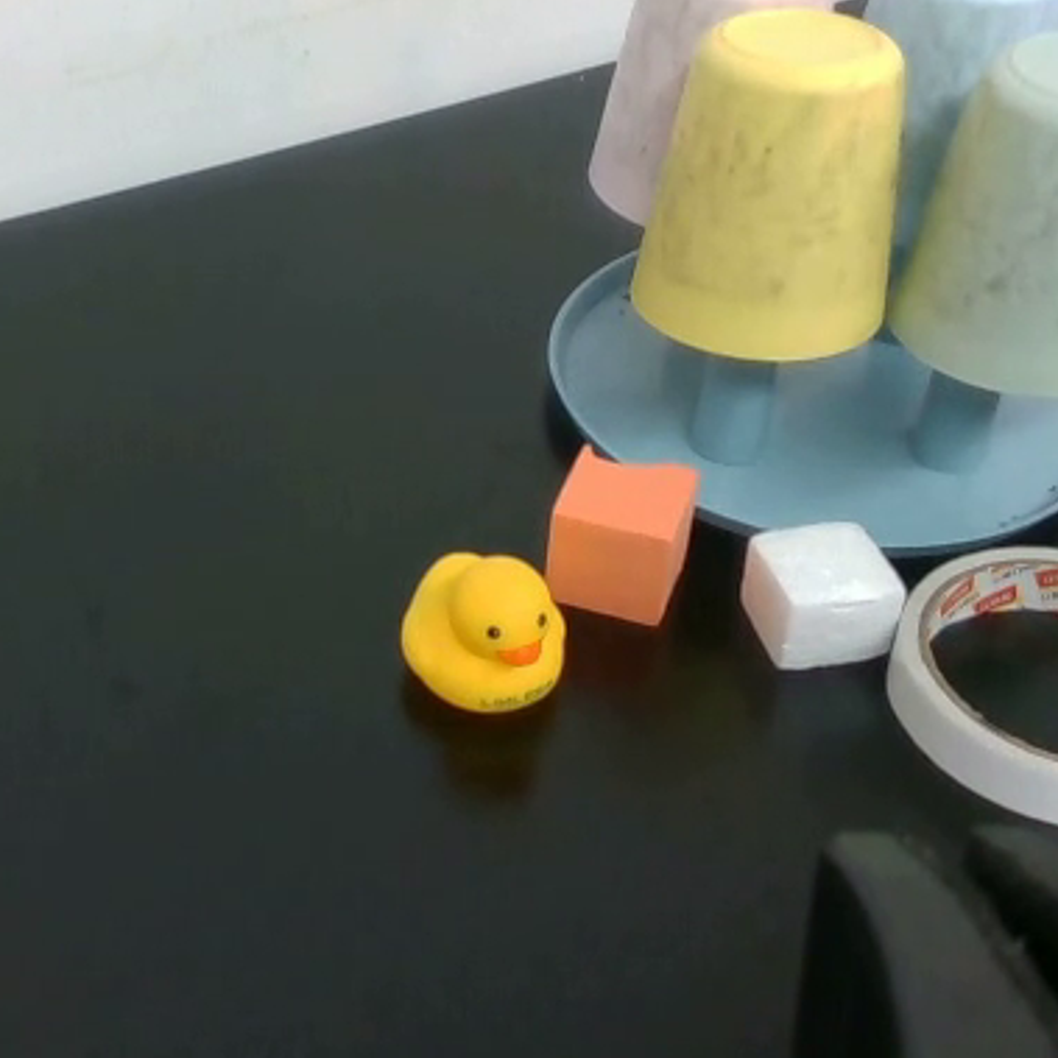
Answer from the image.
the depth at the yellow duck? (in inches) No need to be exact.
19 inches.
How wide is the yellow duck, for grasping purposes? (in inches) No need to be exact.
2 inches.
